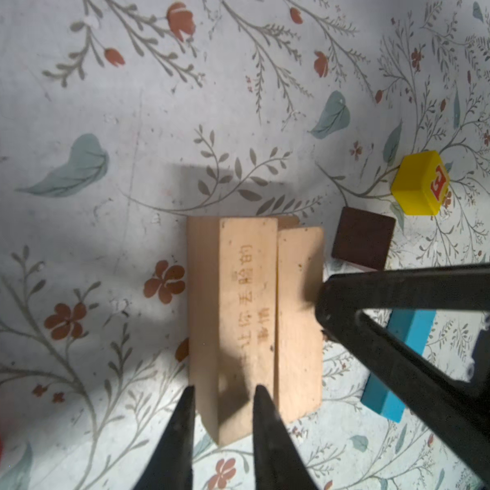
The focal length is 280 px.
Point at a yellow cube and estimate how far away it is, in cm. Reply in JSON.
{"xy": [420, 184], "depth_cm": 17.0}
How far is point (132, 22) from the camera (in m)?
0.10
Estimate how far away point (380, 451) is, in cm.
21.0
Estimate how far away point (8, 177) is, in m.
0.08
